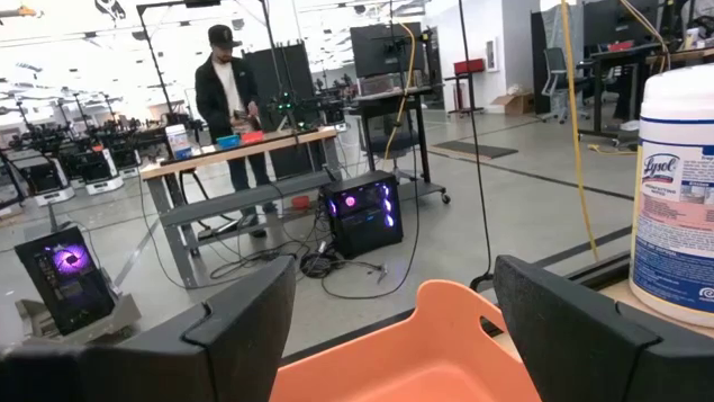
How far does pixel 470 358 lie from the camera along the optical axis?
28.8 centimetres

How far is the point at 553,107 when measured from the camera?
4517 millimetres

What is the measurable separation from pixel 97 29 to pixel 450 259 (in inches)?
176.35

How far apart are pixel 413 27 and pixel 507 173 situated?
1.400 metres

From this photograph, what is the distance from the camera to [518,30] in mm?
4771

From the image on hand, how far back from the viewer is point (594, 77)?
11.593 ft

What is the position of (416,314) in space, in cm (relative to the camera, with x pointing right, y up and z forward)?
(5.0, -9.6, 30.5)

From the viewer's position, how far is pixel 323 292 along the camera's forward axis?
187.7cm

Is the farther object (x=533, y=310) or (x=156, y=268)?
(x=156, y=268)

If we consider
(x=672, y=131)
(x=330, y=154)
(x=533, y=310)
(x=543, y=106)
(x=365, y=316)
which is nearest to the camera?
(x=533, y=310)

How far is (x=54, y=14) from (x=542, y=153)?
16.871 ft

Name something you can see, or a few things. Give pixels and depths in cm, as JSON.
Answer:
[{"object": "orange bin", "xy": [430, 358], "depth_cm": 31.3}]

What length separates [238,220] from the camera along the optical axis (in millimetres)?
2733

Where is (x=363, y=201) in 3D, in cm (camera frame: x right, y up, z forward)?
(3.9, -0.1, 216.2)

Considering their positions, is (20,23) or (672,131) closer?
(672,131)

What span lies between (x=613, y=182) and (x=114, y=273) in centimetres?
347.5

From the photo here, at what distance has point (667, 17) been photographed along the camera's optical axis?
2983 millimetres

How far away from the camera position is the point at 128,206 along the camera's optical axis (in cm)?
385.9
